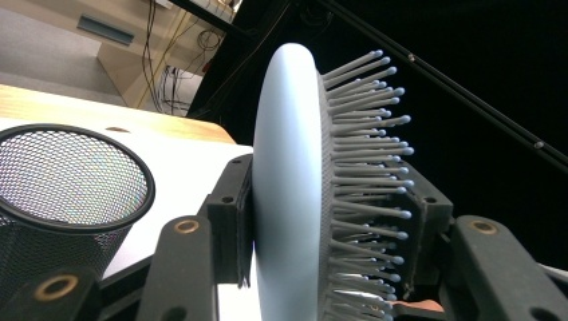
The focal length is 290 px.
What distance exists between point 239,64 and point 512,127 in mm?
1085

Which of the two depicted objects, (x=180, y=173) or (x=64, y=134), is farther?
(x=180, y=173)

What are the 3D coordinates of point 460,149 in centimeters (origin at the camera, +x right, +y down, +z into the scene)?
(61.3, -4.0, 101.0)

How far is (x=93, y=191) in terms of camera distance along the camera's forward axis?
8.03 inches

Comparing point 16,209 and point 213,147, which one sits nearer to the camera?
point 16,209

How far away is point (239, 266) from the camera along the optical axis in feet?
0.262

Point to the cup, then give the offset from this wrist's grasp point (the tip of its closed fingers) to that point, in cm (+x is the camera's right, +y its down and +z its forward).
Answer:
(67,181), offset (-15.5, 0.6, 8.0)

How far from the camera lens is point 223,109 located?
4.686 ft

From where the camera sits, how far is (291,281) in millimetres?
74

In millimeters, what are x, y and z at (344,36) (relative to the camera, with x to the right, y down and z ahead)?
(260, -536, 1252)

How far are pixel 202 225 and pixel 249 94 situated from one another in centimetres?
141.7

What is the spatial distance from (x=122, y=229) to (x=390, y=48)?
1.162 meters

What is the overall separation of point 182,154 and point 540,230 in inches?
44.08

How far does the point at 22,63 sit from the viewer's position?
1331 mm

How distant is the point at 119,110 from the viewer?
44.9cm

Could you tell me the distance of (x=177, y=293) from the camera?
51mm

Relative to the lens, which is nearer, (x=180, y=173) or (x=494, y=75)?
(x=180, y=173)

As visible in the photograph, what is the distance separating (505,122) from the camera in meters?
0.932
